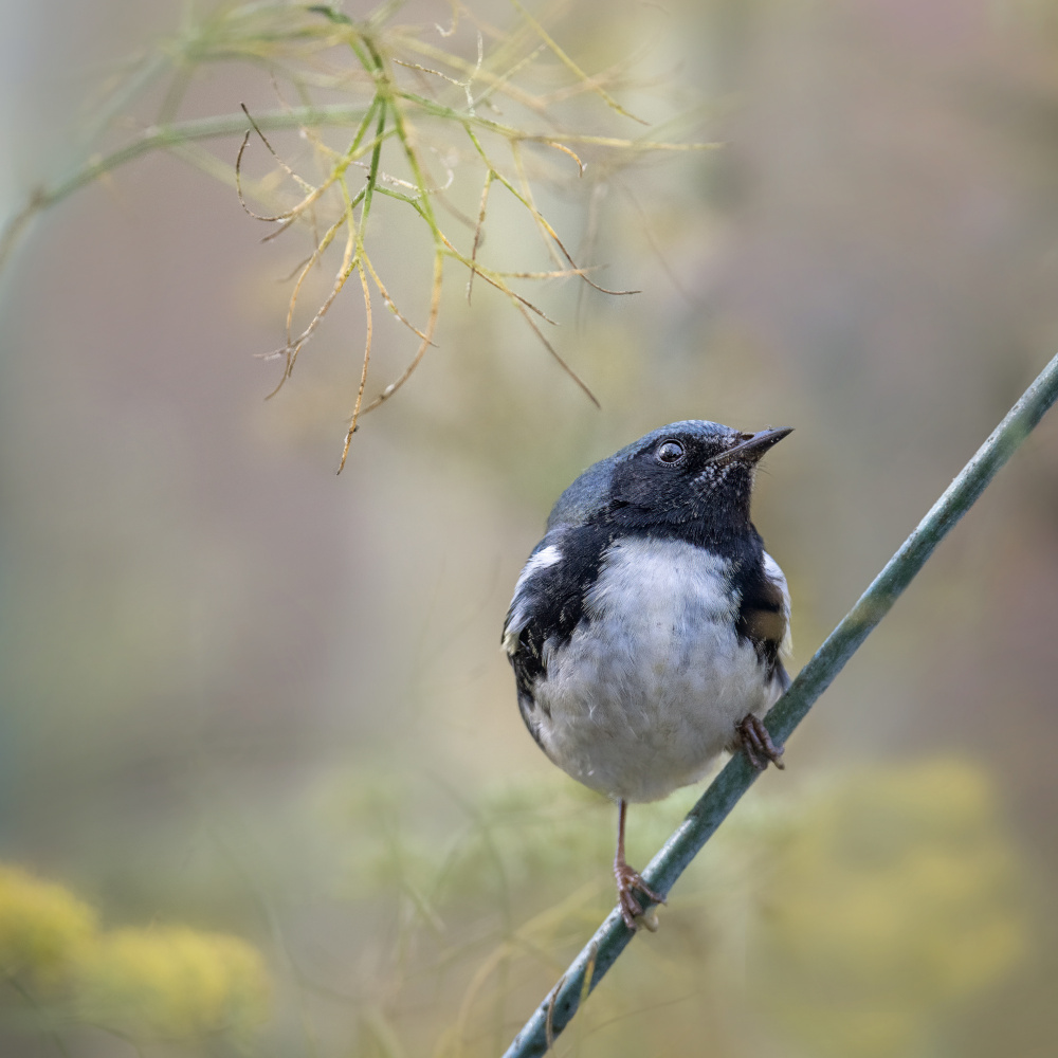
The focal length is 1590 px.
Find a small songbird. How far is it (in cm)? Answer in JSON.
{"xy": [651, 623], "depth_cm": 24.2}
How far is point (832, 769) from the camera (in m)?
0.299
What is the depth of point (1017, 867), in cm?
28.4
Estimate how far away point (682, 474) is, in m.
0.252
